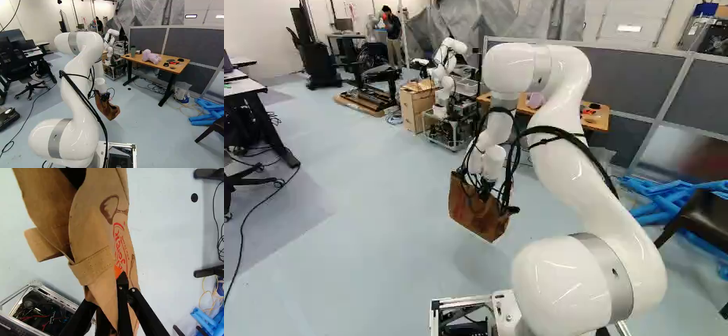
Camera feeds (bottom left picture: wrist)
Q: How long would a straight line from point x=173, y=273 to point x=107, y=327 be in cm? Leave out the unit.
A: 91
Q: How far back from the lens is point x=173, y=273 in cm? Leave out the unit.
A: 79
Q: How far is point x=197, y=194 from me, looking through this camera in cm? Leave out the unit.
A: 69
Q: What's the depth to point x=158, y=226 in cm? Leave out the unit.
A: 68
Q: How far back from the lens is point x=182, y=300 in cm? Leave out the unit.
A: 87
